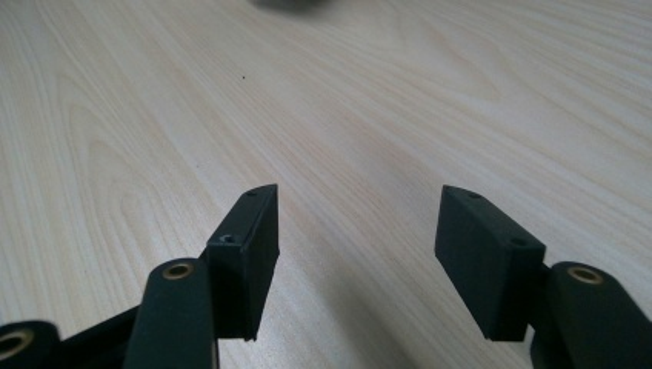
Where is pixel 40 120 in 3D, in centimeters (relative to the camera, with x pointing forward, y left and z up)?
(21.4, 18.3, 4.1)

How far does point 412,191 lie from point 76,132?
0.201 meters

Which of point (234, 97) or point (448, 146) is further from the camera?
point (234, 97)

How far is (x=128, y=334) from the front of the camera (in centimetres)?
6.3

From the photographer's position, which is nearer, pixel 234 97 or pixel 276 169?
pixel 276 169

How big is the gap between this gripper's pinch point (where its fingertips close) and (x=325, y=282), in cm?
3.8

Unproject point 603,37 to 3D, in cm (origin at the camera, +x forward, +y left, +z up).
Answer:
(16.0, -13.4, 7.1)

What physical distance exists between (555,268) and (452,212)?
2.7 cm

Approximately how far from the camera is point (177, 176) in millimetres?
170

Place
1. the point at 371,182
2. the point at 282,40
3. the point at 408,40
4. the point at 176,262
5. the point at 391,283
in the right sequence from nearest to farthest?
the point at 176,262
the point at 391,283
the point at 371,182
the point at 408,40
the point at 282,40

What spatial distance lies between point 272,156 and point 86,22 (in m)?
0.221

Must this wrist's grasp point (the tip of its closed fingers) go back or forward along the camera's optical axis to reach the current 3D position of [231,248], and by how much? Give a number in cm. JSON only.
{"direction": "back", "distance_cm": 4.4}

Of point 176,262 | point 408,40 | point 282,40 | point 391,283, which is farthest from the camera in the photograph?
point 282,40

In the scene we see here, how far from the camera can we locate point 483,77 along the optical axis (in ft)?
0.535

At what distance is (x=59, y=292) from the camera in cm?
15.1

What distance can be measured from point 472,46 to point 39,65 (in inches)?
11.72

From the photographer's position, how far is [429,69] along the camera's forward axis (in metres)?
0.172

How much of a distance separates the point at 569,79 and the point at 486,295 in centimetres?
13.2

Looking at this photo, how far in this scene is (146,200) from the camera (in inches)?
6.55

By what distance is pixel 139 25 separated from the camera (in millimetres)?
244

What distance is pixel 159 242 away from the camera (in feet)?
0.504

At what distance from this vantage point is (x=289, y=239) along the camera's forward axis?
0.142 meters

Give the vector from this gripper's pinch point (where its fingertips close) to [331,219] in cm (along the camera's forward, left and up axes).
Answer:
(3.1, 0.6, -0.8)

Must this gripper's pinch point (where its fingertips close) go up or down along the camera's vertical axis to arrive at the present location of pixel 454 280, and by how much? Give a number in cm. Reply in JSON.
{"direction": "down", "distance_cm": 1.9}

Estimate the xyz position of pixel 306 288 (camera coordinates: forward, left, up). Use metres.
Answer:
(0.131, 0.007, -0.041)

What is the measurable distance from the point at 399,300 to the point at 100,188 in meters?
0.161

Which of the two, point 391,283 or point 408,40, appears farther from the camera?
point 408,40
